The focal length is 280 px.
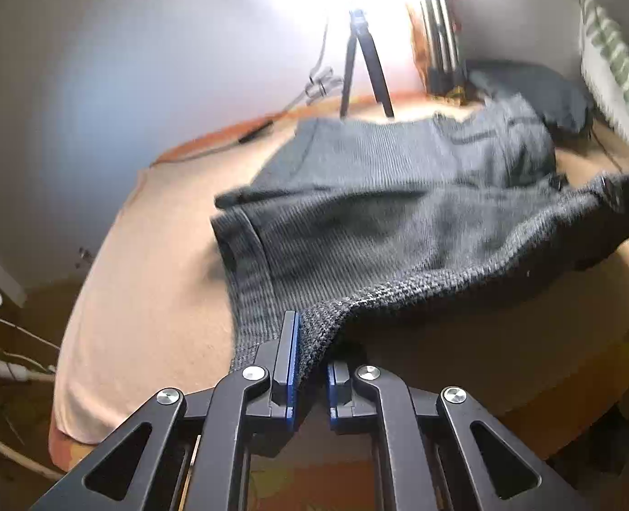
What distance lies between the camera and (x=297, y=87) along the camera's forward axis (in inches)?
18.80

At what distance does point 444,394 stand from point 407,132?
34.6cm

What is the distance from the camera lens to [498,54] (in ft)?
1.345

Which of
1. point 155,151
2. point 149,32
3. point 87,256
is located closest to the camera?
point 149,32

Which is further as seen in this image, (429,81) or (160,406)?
(429,81)

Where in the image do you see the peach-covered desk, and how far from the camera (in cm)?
[151, 299], 23.1 cm

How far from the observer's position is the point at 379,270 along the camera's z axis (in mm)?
189

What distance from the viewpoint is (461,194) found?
0.213m

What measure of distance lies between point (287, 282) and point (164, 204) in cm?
26.2

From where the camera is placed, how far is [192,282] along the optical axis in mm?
236

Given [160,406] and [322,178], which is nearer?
[160,406]

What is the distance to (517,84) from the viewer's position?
34.6cm

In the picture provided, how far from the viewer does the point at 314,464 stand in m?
0.119

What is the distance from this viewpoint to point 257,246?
0.213 meters

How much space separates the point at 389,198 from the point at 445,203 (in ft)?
0.158

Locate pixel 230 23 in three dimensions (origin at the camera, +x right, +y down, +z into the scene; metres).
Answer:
(-0.156, -0.432, 0.361)

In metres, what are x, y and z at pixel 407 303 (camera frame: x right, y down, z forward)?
(0.037, 0.019, 0.104)

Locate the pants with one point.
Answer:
[388,198]

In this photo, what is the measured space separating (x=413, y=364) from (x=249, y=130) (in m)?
0.477
